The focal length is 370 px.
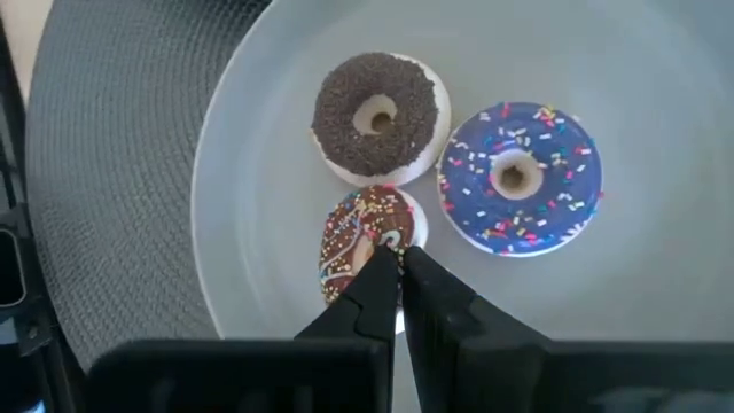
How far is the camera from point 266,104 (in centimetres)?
16.4

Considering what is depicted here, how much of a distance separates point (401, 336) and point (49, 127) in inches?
9.85

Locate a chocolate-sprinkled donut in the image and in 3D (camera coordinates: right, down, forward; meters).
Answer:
(376, 115), at (0.004, -0.032, 0.135)

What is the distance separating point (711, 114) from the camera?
0.113 metres

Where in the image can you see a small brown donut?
(365, 243)

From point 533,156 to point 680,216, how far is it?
0.152 ft

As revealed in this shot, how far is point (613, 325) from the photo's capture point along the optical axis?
0.362ft

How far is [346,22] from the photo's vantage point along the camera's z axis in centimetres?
16.0

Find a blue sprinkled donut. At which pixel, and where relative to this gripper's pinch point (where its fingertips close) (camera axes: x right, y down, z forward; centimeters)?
[520,177], offset (4.0, -2.8, 1.4)

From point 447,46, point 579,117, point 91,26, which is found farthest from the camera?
point 91,26

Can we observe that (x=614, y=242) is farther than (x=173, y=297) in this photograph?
No

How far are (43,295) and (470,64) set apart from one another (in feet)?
0.808

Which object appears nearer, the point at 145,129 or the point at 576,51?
the point at 576,51

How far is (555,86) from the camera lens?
13.2cm

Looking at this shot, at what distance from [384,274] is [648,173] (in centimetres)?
9.5

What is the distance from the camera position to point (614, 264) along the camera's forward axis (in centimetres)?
11.4

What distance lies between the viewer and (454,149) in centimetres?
12.4

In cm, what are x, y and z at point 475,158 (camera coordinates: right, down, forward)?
(3.5, -1.5, 12.0)

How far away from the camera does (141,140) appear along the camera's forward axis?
202mm

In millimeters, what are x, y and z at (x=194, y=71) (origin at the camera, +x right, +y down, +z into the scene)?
(-90, -70, 193)

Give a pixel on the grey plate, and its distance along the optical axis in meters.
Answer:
(688, 173), 0.112 meters
